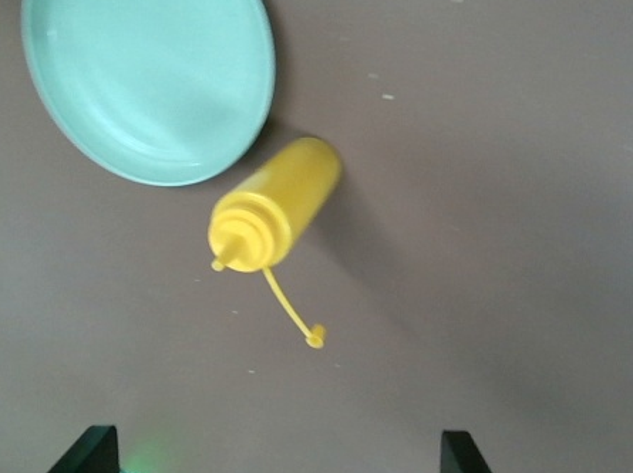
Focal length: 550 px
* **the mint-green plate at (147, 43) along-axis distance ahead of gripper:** 280 mm
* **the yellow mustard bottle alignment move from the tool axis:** left 13 mm, up 63 mm
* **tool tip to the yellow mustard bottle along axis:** 152 mm
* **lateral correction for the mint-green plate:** left
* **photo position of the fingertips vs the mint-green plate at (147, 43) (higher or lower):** lower
